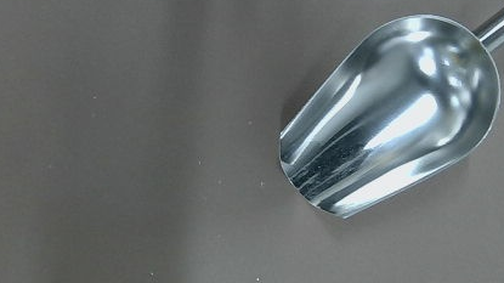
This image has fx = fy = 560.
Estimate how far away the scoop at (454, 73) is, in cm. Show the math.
Actual span ≈ 8.8 cm
Endpoints: (399, 18), (496, 114)
Apparent span = √((496 - 399)² + (114 - 18)²) = 136 px
Distance = focal length · actual span / apparent span = 560 · 8.8 / 136 = 36.2 cm
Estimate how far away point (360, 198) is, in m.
0.371
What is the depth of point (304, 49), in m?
0.386
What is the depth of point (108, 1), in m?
0.380
